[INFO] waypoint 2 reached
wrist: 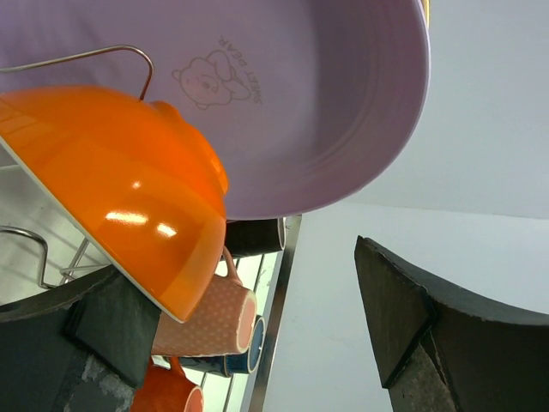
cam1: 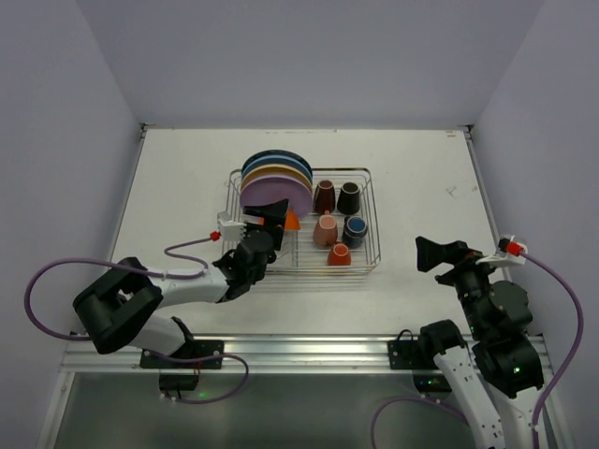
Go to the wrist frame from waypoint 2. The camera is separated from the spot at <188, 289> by 12 centimeters.
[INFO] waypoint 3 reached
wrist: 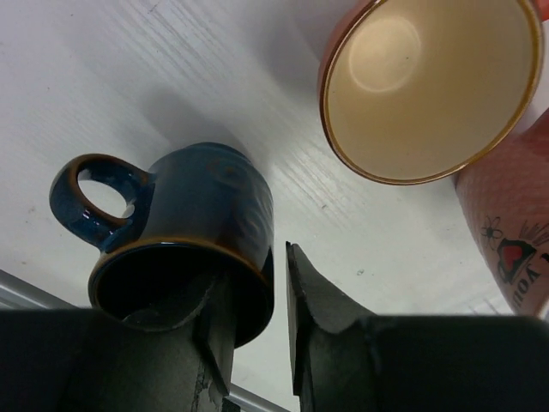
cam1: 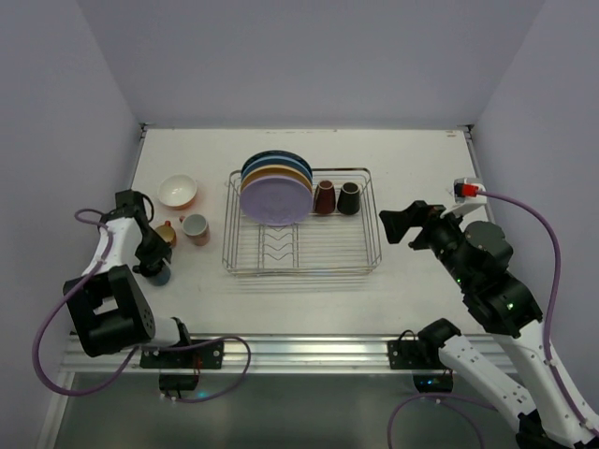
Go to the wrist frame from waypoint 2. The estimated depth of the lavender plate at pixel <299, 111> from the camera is 18 centimeters.
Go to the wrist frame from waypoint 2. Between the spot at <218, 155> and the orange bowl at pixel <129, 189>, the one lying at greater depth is the spot at <218, 155>.
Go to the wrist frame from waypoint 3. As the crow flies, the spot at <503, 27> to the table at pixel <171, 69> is 12 centimeters.
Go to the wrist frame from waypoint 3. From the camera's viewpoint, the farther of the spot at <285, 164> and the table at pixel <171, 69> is the spot at <285, 164>.
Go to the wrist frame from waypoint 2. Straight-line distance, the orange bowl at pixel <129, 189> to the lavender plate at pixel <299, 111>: 11 centimeters.
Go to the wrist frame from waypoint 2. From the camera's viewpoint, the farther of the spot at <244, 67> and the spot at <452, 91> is the spot at <452, 91>.
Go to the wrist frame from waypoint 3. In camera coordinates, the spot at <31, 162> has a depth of 17 centimeters.
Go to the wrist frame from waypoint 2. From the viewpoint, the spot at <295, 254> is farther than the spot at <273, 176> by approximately 65 centimeters.
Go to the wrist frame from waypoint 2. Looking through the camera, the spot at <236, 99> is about 18 centimeters away.
